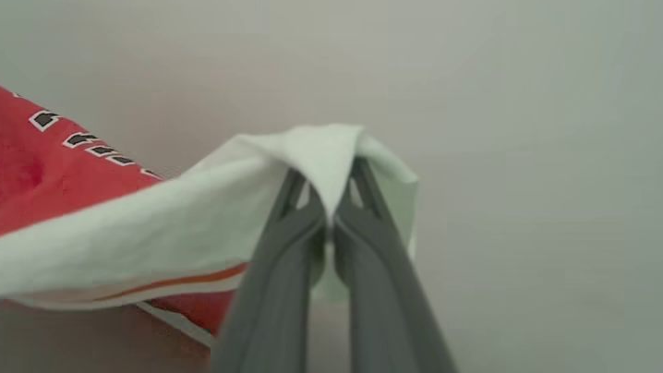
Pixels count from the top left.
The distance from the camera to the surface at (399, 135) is 35 cm.
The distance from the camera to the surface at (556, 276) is 37 cm.
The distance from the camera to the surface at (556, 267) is 37 cm.
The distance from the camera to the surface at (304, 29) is 34 cm.
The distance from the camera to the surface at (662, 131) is 29 cm.
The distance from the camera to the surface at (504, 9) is 28 cm.
